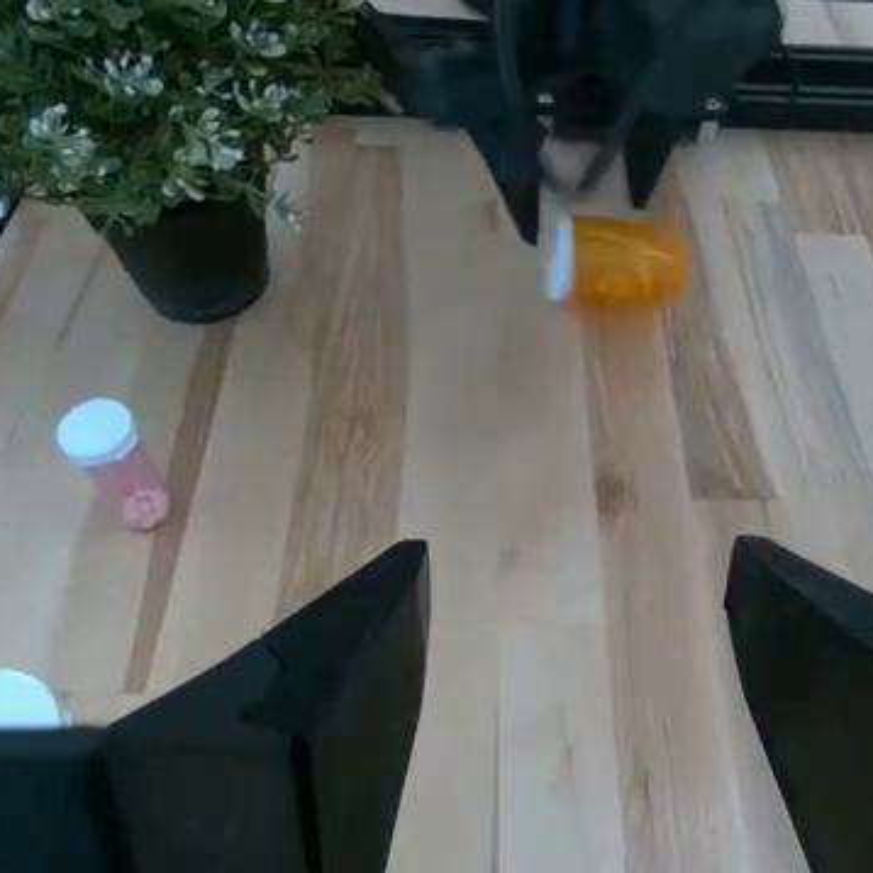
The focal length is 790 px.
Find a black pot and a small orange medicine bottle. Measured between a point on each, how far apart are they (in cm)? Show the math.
Black pot: pixel (196, 259), depth ~ 36.3 cm
Small orange medicine bottle: pixel (620, 259), depth ~ 39.5 cm
Gap across the image ~ 20.0 cm
Depth gap = 39.5 - 36.3 = 3.2 cm
Distance = sqrt(gap across the image**2 + depth gap**2) = sqrt(20.0**2 + 3.2**2) = 20.3 cm
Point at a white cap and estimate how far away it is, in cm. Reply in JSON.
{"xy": [98, 435], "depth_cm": 29.1}
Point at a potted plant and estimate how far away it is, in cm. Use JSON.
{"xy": [120, 106], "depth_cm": 27.9}
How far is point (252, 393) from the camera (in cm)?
38.1
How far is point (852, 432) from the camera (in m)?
0.383
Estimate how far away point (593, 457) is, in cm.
36.8
